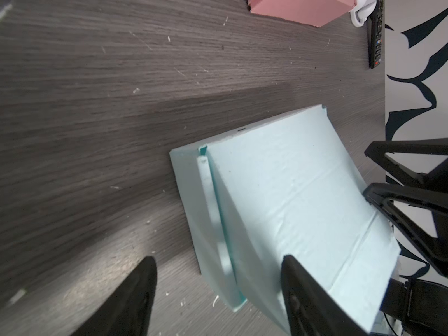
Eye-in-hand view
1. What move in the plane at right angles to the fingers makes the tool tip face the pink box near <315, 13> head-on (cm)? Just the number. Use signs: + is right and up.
11.4, 13.3
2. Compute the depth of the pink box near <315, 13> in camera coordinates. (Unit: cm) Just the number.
21.4
